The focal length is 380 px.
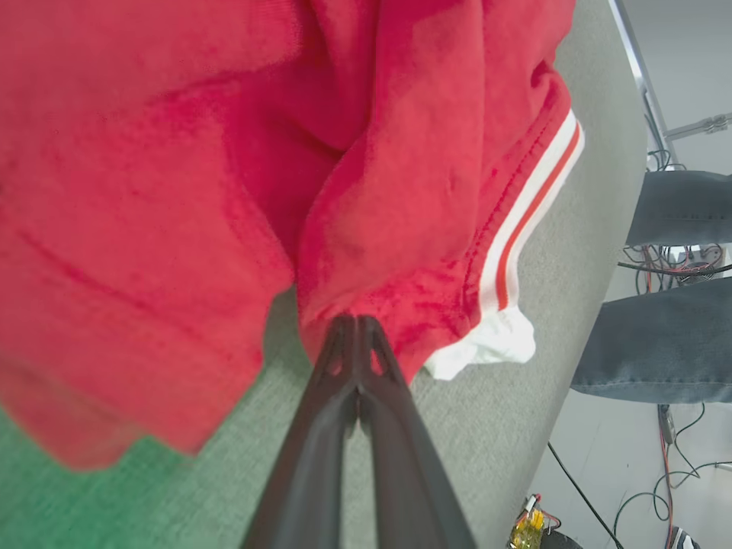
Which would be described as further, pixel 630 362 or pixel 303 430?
pixel 630 362

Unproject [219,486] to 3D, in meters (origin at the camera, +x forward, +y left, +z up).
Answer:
(0.095, 0.037, -0.054)

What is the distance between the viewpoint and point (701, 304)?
0.466 m

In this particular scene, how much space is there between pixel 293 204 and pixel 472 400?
0.384 ft

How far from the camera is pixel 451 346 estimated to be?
13.9cm

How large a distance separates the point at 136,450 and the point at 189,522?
0.076 feet

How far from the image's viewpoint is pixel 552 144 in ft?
0.447

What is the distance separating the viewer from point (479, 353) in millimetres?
151

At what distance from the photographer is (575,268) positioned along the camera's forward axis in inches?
9.62

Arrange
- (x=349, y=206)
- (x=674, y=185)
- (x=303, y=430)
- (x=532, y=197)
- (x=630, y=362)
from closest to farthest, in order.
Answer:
(x=303, y=430)
(x=349, y=206)
(x=532, y=197)
(x=630, y=362)
(x=674, y=185)

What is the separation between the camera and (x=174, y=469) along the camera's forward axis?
9.0cm

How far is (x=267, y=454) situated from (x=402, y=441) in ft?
0.176

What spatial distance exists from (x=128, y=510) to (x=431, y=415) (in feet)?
0.331

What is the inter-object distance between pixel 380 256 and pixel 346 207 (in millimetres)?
15

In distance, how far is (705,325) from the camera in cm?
45.5

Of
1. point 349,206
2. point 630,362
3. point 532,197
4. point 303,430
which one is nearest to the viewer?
point 303,430

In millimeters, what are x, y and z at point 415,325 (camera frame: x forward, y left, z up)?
(122, -16, -17)

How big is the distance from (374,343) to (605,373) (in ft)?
1.879

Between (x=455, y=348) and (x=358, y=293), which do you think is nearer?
(x=358, y=293)

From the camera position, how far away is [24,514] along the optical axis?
0.073 m

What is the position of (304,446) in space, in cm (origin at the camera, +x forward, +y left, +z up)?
(6.3, 1.0, -2.9)

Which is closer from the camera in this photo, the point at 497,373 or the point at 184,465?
the point at 184,465

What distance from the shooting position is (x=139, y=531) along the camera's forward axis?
8.5 cm
